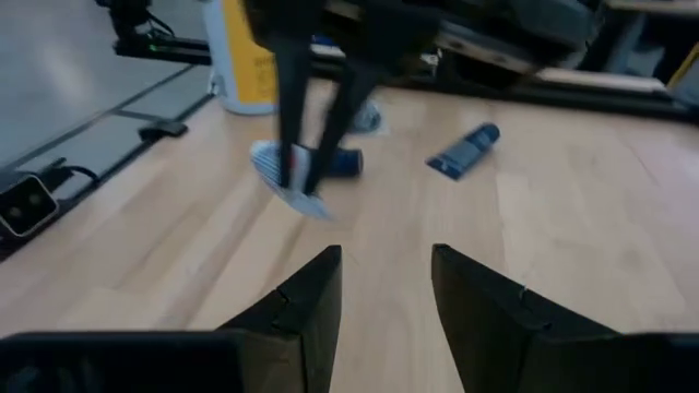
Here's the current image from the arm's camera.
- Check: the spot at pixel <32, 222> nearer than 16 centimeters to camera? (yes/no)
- no
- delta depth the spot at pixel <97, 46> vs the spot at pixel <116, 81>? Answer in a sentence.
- In this image, the spot at pixel <97, 46> is behind the spot at pixel <116, 81> by roughly 53.2 centimeters.
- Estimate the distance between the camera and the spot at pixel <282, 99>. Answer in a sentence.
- From where the picture was taken, the spot at pixel <282, 99> is about 13.3 centimeters away.
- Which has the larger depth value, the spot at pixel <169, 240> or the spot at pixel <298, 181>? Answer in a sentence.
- When the spot at pixel <169, 240> and the spot at pixel <298, 181> are compared by camera distance, the farther is the spot at pixel <169, 240>.
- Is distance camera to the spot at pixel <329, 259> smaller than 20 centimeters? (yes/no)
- yes
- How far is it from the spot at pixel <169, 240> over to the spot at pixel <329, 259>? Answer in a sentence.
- The spot at pixel <169, 240> and the spot at pixel <329, 259> are 28.2 centimeters apart.
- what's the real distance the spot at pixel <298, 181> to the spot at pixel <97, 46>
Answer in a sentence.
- The distance of the spot at pixel <298, 181> from the spot at pixel <97, 46> is about 424.9 centimeters.
